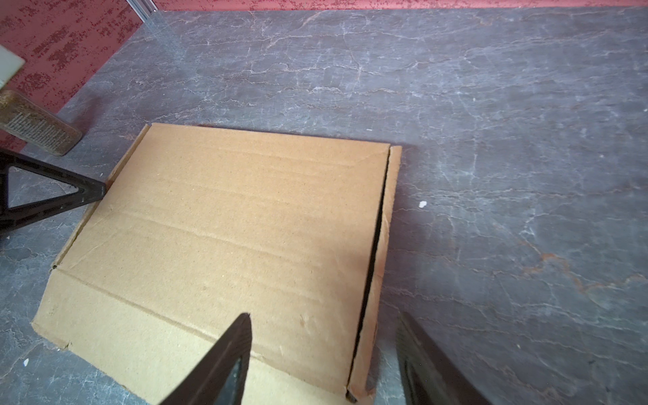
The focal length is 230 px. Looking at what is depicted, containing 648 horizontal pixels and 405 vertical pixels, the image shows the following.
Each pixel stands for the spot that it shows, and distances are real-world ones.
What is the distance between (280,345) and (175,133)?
0.23 metres

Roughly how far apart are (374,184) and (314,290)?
8.3 cm

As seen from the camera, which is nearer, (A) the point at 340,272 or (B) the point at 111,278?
(A) the point at 340,272

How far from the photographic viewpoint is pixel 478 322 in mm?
165

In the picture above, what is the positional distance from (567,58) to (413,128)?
17.3cm

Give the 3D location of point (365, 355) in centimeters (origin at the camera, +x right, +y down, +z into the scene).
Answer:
(2.6, 8.5, 13.0)

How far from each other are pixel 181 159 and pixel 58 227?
23.5 cm

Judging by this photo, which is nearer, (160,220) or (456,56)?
(160,220)

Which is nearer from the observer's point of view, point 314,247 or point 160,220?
point 314,247

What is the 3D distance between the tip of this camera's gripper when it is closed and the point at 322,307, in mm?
52

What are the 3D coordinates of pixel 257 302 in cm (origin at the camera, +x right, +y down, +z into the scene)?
(-4.3, 6.8, 15.5)

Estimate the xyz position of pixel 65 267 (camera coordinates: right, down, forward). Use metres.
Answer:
(-0.228, 0.060, 0.203)

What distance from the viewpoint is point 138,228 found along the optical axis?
20.4cm

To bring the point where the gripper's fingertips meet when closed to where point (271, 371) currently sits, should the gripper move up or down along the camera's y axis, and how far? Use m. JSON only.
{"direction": "down", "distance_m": 0.048}

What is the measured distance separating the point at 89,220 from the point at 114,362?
133 mm

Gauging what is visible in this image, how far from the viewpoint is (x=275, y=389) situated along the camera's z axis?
13.3 cm

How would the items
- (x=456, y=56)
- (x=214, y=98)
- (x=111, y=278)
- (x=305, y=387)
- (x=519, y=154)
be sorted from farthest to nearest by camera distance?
(x=214, y=98), (x=456, y=56), (x=519, y=154), (x=111, y=278), (x=305, y=387)

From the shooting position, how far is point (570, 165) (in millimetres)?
195

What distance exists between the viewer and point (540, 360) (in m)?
0.15

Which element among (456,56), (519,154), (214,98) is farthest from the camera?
(214,98)

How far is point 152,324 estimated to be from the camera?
16.4 cm

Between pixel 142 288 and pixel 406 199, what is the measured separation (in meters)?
0.23

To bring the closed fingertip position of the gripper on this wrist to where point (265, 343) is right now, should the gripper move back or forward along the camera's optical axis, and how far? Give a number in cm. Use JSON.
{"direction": "forward", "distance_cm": 4.9}

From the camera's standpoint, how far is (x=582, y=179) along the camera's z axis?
18.9cm

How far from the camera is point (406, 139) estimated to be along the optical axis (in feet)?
0.79

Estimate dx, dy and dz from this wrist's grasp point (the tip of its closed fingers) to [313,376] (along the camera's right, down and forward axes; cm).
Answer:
(-0.3, 4.7, 3.7)

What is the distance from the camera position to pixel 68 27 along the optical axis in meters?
0.47
